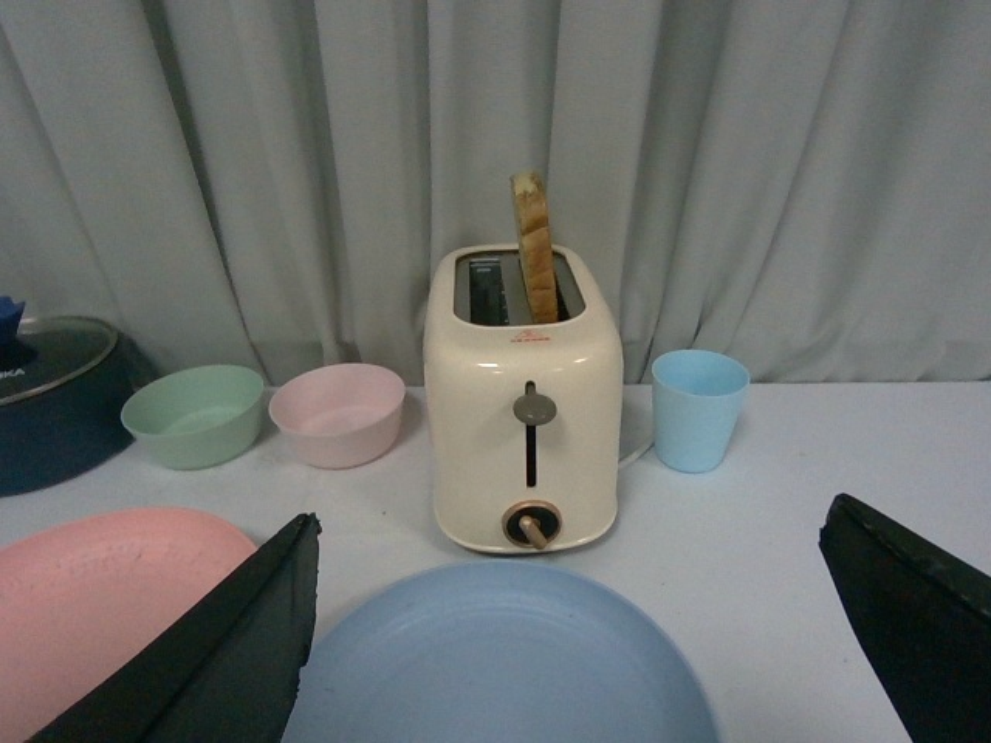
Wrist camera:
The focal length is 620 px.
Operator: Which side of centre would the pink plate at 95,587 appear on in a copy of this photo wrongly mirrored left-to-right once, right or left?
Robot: Right.
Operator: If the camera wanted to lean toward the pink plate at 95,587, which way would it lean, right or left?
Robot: Left.
